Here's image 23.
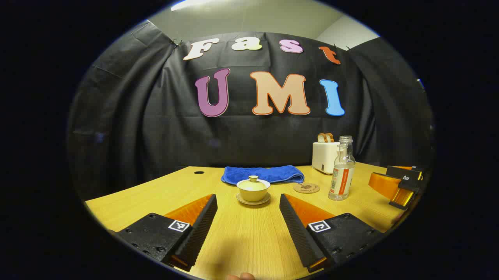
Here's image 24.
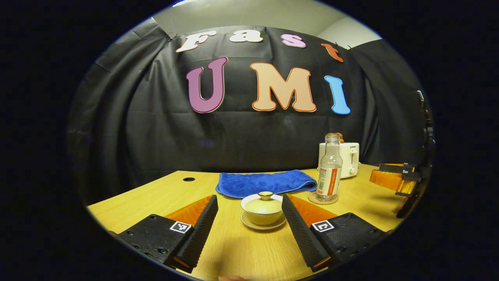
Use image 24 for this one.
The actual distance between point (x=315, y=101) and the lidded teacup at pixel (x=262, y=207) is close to 64 cm.
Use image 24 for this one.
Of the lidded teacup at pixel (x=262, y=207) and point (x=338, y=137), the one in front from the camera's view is the lidded teacup at pixel (x=262, y=207).
